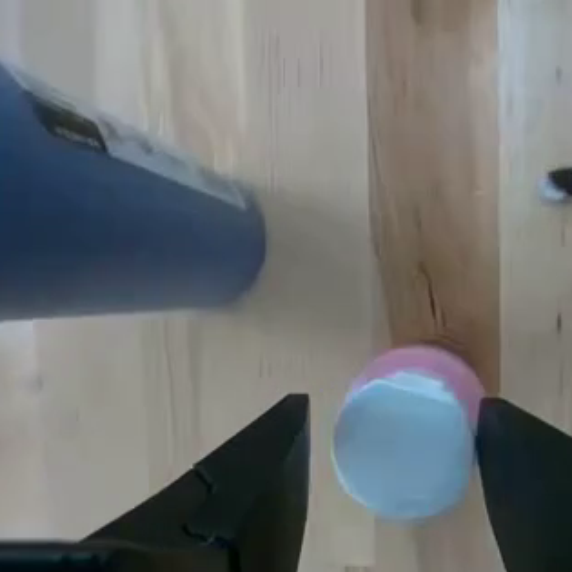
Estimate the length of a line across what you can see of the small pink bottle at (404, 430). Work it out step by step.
Real size ≈ 2.5 cm
Edge pixels: (336, 422), (475, 440)
Size in pixels = sqrt((475 - 336)^2 + (440 - 422)^2) = 140 px
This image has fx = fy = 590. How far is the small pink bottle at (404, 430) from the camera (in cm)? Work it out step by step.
Distance from the camera = focal length * real size / size in pixels = 590 * 2.5 / 140 = 10.5 cm
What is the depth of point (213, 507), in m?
0.066
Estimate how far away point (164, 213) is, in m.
0.137
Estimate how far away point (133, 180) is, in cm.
12.3
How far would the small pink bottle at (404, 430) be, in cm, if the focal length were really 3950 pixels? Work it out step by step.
Distance from the camera = focal length * real size / size in pixels = 3950 * 2.5 / 140 = 70.5 cm
